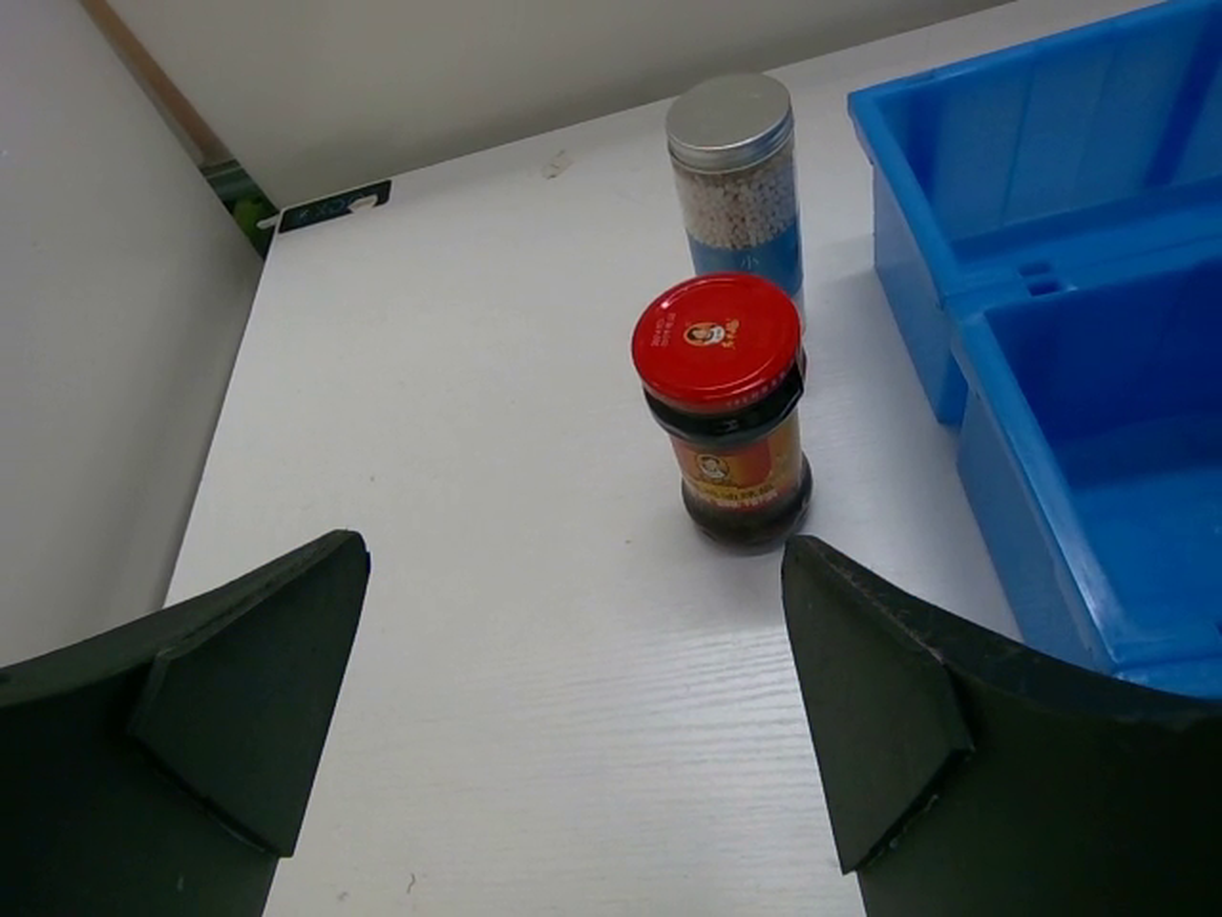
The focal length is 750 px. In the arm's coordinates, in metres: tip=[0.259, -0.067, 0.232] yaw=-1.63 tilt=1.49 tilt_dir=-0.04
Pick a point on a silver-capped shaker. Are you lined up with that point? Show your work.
Silver-capped shaker: at (734, 182)
Where the gripper would land if lowered straight down: (708, 786)
Offset right in the picture ~ 0.046 m
Offset up in the picture ~ 0.232 m
Picture right, in the arm's axes = (cos(yaw), sin(yaw)) = (cos(-1.63), sin(-1.63)) = (-0.059, -0.998)
Picture up, in the arm's axes = (-sin(yaw), cos(yaw)) = (0.998, -0.059)
Move = offset right * picture right + offset up * picture up = 0.046 * (-0.059, -0.998) + 0.232 * (0.998, -0.059) = (0.229, -0.060) m
Target = tip + move = (0.259, -0.067) + (0.229, -0.060) = (0.488, -0.127) m
Distance to move = sqrt(0.229**2 + (-0.060)**2) = 0.237 m
Lined up (within 0.02 m)? 0.237 >= 0.02, so no
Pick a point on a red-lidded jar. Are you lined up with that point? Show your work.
Red-lidded jar: at (722, 411)
Where the gripper would land if lowered straight down: (708, 786)
Offset right in the picture ~ 0.029 m
Offset up in the picture ~ 0.108 m
Picture right, in the arm's axes = (cos(yaw), sin(yaw)) = (cos(-1.63), sin(-1.63)) = (-0.059, -0.998)
Picture up, in the arm's axes = (-sin(yaw), cos(yaw)) = (0.998, -0.059)
Move = offset right * picture right + offset up * picture up = 0.029 * (-0.059, -0.998) + 0.108 * (0.998, -0.059) = (0.106, -0.035) m
Target = tip + move = (0.259, -0.067) + (0.106, -0.035) = (0.365, -0.102) m
Distance to move = sqrt(0.106**2 + (-0.035)**2) = 0.112 m
Lined up (within 0.02 m)? 0.112 >= 0.02, so no
